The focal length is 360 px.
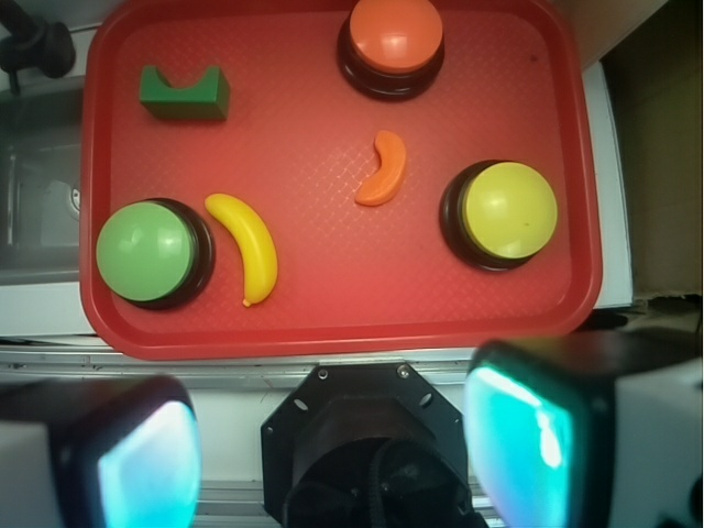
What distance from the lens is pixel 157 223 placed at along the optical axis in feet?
0.844

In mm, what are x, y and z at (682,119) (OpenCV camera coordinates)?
(272, -117, 249)

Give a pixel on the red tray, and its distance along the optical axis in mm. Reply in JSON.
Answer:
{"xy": [319, 297], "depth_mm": 295}

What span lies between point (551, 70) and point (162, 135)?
1.131 feet

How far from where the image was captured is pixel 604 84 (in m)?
0.316

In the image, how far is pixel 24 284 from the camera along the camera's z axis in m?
0.301

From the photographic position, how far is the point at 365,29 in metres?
0.270

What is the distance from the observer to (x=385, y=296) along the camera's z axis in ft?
0.974

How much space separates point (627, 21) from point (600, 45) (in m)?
0.035

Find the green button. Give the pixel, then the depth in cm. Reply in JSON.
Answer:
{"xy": [146, 251], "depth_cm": 25.5}

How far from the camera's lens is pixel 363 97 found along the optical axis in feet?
0.984

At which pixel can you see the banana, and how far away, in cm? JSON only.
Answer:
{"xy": [251, 246], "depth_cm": 27.5}

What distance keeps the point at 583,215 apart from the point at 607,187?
5.1cm

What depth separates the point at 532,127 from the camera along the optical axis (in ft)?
1.005

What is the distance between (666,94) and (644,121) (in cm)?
3.0

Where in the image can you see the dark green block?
(184,95)

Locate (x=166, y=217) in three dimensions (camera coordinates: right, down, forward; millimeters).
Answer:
(-121, -38, 259)

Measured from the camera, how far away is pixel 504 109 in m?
0.305
